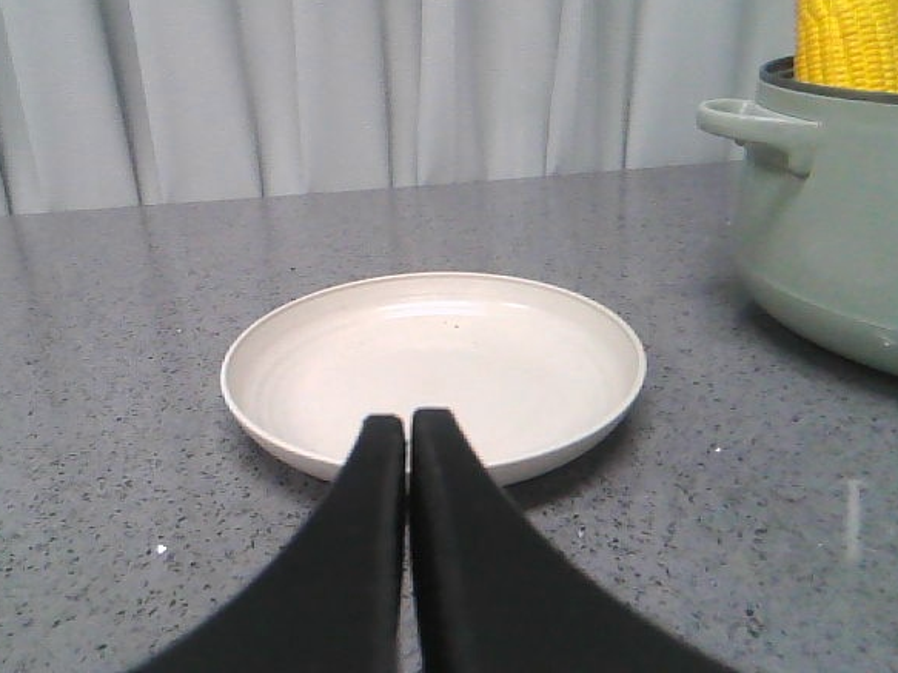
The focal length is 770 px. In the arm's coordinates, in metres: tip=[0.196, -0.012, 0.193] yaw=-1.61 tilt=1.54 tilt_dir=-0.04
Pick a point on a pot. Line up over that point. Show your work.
Pot: pixel (824, 219)
Spot straight below the gripper: below the picture
Gap right in the picture ≈ 0.190 m
Gap up in the picture ≈ 0.230 m
Picture right, in the arm's axes = (cos(yaw), sin(yaw)) = (cos(-1.61), sin(-1.61)) = (-0.039, -0.999)
Picture up, in the arm's axes = (-sin(yaw), cos(yaw)) = (0.999, -0.039)
Move = gap right × picture right + gap up × picture up = 0.190 × (-0.039, -0.999) + 0.230 × (0.999, -0.039) = (0.222, -0.199) m
Target = tip + move = (0.196, -0.012) + (0.222, -0.199) = (0.418, -0.211) m
Distance to move = √(0.222² + (-0.199)²) = 0.298 m
Lined up before moving (within 0.02 m)? 0.298 ≥ 0.02, so no
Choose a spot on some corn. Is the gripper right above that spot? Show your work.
Corn: pixel (851, 37)
Spot straight below the gripper: below the picture
Gap right in the picture ≈ 0.225 m
Gap up in the picture ≈ 0.292 m
Picture right, in the arm's axes = (cos(yaw), sin(yaw)) = (cos(-1.61), sin(-1.61)) = (-0.039, -0.999)
Picture up, in the arm's axes = (-sin(yaw), cos(yaw)) = (0.999, -0.039)
Move = gap right × picture right + gap up × picture up = 0.225 × (-0.039, -0.999) + 0.292 × (0.999, -0.039) = (0.283, -0.236) m
Target = tip + move = (0.196, -0.012) + (0.283, -0.236) = (0.479, -0.248) m
Distance to move = √(0.283² + (-0.236)²) = 0.368 m
Lined up (within 0.02 m)? 0.368 ≥ 0.02, so no
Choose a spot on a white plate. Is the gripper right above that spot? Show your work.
White plate: pixel (536, 368)
Spot straight below the gripper: below the picture
Gap right in the picture ≈ 0.061 m
Gap up in the picture ≈ 0.234 m
Picture right, in the arm's axes = (cos(yaw), sin(yaw)) = (cos(-1.61), sin(-1.61)) = (-0.039, -0.999)
Picture up, in the arm's axes = (-sin(yaw), cos(yaw)) = (0.999, -0.039)
Move = gap right × picture right + gap up × picture up = 0.061 × (-0.039, -0.999) + 0.234 × (0.999, -0.039) = (0.231, -0.070) m
Target = tip + move = (0.196, -0.012) + (0.231, -0.070) = (0.427, -0.082) m
Distance to move = √(0.231² + (-0.070)²) = 0.241 m
Lined up (within 0.02 m)? 0.241 ≥ 0.02, so no
